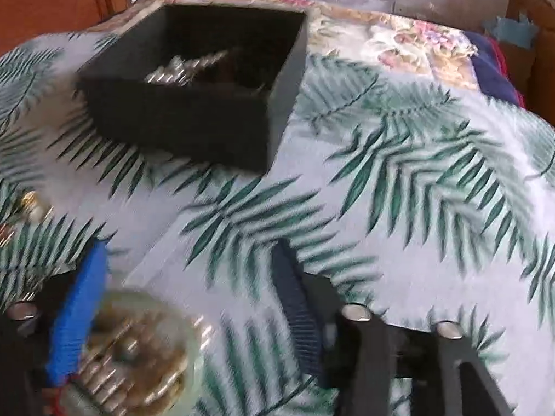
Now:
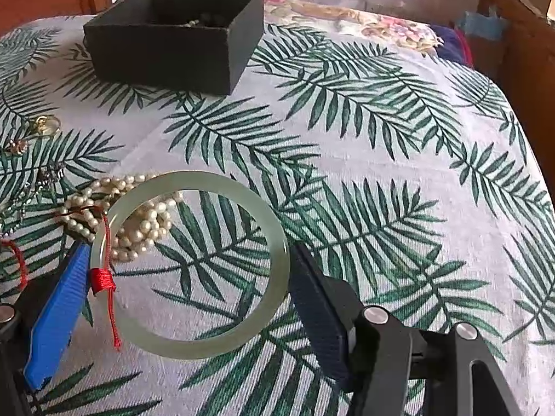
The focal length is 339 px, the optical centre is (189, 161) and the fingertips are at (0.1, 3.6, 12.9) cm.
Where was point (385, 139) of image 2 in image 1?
[455, 243]
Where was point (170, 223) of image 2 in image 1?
[187, 384]
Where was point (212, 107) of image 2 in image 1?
[245, 193]
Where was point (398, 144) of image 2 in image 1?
[470, 249]
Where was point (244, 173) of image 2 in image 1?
[283, 307]
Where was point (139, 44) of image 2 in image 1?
[153, 107]
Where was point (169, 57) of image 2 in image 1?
[188, 124]
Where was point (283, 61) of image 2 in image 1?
[332, 114]
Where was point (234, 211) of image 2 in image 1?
[268, 367]
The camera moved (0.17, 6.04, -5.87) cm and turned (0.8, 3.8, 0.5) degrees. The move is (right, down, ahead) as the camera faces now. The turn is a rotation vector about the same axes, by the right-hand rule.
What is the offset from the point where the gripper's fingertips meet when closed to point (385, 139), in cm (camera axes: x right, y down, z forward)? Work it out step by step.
In image 1: (455, 243)
Lens distortion: too large to triangulate
Estimated depth ≈ 20.5 cm
Right of the camera ≈ 13.5 cm
Down from the camera ≈ -1.5 cm
From the fingertips = (right, down, depth) - fingertips = (13.5, -1.5, 20.5) - (0.1, 3.6, 12.9) = (13.4, -5.1, 7.6) cm
Would closing now pinch that exact spot? no
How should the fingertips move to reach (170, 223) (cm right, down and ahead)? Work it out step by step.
In image 1: (187, 384)
Lens distortion: too large to triangulate
Estimated depth ≈ 17.4 cm
Right of the camera = (x - centre x) · depth / focal length = (170 - 189) · 17.4 / 339 = -1.0 cm
Down from the camera = (y - centre y) · depth / focal length = (223 - 161) · 17.4 / 339 = 3.2 cm
From the fingertips = (right, down, depth) - fingertips = (-1.0, 3.2, 17.4) - (0.1, 3.6, 12.9) = (-1.1, -0.4, 4.5) cm
Would closing now pinch that exact spot? no
